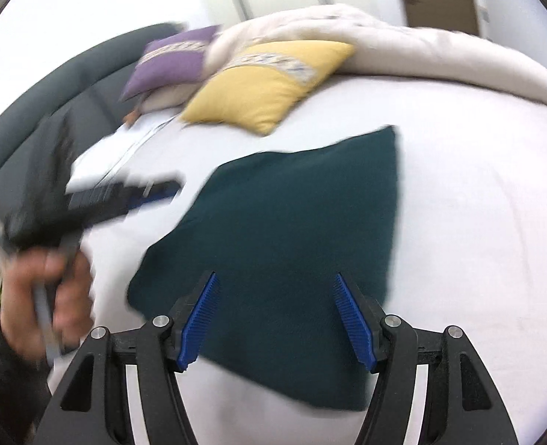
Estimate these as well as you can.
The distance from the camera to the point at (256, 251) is 188mm.
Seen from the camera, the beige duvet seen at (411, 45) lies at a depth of 337mm.
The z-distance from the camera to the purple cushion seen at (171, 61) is 726mm.
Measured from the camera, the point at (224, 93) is 425mm away.
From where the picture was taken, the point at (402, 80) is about 424mm away.
